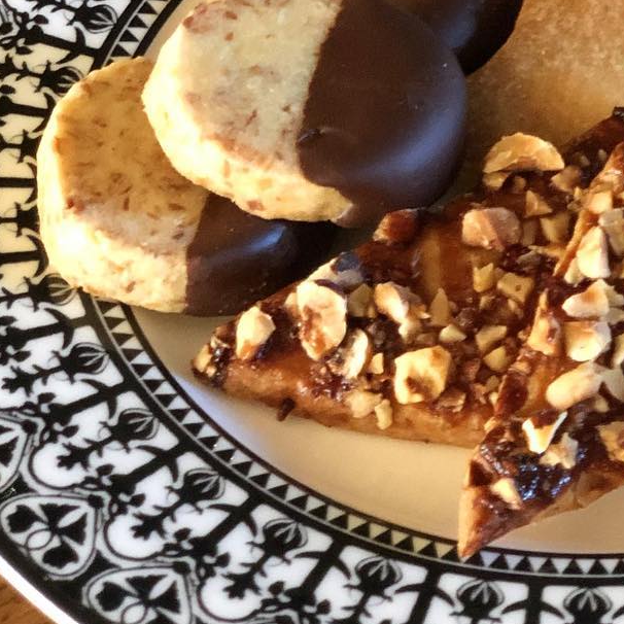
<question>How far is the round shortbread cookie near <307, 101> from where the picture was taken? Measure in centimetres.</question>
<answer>34.3cm</answer>
